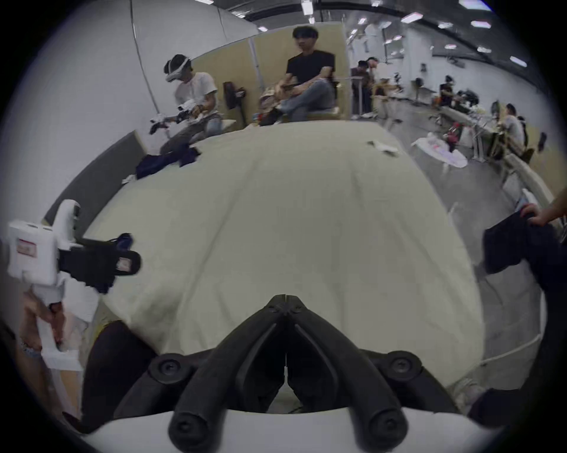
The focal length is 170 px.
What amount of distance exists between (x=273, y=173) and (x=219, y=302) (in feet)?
1.309

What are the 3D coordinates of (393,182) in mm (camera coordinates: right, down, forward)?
(315, -127, 405)

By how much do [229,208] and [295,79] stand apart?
154.5 centimetres

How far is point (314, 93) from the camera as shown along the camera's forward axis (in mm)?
963

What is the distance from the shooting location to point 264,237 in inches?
13.66

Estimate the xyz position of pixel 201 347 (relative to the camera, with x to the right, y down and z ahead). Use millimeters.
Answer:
(-136, 201, 211)

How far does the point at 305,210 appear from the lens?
38.1 cm

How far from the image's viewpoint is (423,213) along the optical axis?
0.318 metres

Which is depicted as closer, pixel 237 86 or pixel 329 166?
pixel 329 166

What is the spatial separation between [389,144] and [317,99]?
2.653ft

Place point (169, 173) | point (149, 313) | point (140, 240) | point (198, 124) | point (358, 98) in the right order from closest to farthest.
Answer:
point (149, 313), point (140, 240), point (169, 173), point (198, 124), point (358, 98)

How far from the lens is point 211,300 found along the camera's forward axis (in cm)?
26.8

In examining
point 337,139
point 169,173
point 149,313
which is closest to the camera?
point 149,313

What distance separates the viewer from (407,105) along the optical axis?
11.577 ft

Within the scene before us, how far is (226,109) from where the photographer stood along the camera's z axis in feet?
5.327

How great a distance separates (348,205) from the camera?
36.9 centimetres

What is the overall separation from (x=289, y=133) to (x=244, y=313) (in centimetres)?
81.7

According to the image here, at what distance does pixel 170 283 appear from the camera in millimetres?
303

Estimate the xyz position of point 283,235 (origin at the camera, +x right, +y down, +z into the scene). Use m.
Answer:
(0.000, 0.018, 0.343)

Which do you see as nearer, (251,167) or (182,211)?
(182,211)

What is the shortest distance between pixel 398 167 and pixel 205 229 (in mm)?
619

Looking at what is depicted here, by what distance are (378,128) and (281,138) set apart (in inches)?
21.54

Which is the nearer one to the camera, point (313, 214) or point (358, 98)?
point (313, 214)
